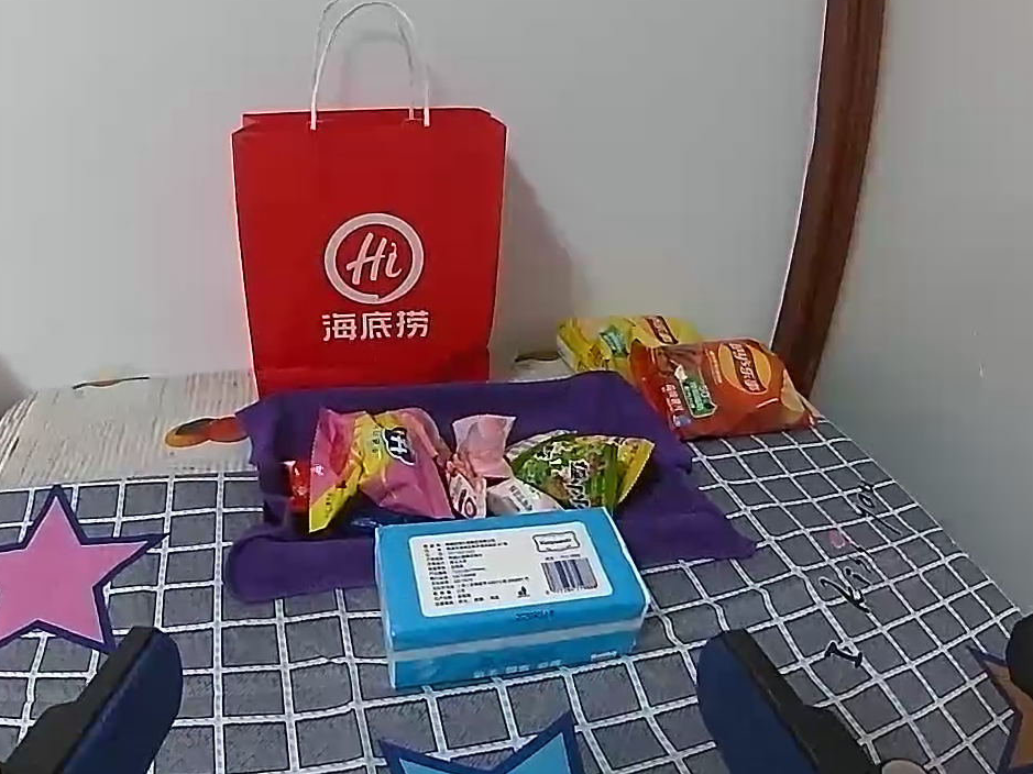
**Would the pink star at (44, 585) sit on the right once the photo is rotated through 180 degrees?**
yes

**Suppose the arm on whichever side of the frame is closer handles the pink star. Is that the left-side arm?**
yes

